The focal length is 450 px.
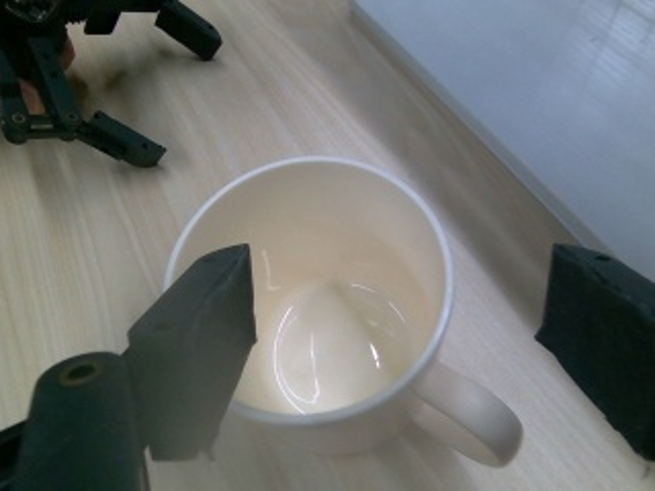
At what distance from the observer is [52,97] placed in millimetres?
234

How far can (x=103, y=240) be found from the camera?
25.1cm

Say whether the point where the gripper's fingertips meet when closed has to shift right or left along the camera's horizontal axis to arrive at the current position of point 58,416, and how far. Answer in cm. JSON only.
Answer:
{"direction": "left", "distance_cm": 5.0}

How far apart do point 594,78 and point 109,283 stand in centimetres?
28.7

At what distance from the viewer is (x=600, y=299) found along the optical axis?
0.077m

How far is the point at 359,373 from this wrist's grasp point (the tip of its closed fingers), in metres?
0.099

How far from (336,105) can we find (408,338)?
0.156 m

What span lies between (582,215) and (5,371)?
0.283 metres

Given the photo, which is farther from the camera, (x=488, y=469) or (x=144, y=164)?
(x=144, y=164)

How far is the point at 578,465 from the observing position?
167mm

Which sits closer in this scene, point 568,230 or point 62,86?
point 568,230

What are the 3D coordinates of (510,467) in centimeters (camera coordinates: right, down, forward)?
(7.2, 8.8, 17.0)

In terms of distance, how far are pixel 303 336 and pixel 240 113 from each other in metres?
0.157

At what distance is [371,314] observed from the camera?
0.209 metres

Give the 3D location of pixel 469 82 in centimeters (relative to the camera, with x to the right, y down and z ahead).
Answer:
(8.3, -9.4, 25.2)

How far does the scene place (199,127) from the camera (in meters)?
0.288

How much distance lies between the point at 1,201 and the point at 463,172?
0.270 m

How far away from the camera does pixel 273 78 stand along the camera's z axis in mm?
301

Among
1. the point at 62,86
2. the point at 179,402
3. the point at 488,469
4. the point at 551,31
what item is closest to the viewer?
the point at 179,402

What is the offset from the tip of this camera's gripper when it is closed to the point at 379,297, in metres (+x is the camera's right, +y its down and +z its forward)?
(0.008, 0.019, 0.101)

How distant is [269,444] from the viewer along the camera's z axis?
18.8 cm

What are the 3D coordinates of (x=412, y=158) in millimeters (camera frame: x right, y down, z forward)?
(49, -50, 251)

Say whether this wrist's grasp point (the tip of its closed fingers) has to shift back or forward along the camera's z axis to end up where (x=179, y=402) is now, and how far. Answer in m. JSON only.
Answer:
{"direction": "back", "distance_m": 0.041}

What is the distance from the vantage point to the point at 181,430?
2.81 inches

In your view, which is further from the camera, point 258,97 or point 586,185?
point 258,97

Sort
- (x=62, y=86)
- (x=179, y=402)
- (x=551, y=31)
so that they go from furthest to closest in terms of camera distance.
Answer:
(x=551, y=31)
(x=62, y=86)
(x=179, y=402)
